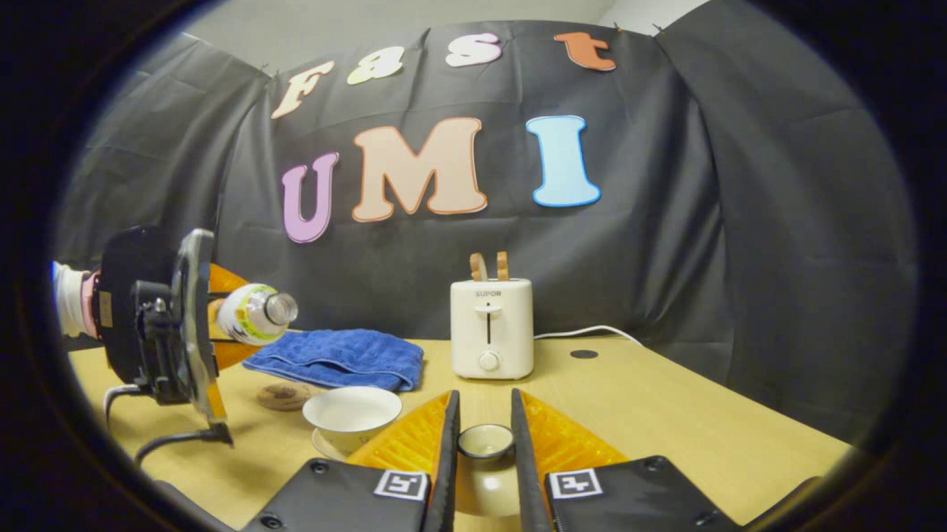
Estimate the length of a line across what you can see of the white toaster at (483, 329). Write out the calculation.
True size ≈ 13.6 cm
Edge pixels: (450, 329), (532, 329)
Apparent size = 532 - 450 = 82 px
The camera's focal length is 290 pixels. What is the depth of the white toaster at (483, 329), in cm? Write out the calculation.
Distance from the camera = focal length * true size / apparent size = 290 * 13.6 / 82 = 48.1 cm
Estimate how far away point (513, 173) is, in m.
0.77
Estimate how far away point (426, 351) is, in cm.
63.5
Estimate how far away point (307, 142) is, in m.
0.81
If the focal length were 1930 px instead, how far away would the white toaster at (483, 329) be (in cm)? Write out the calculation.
Distance from the camera = focal length * true size / apparent size = 1930 * 13.6 / 82 = 320.1 cm
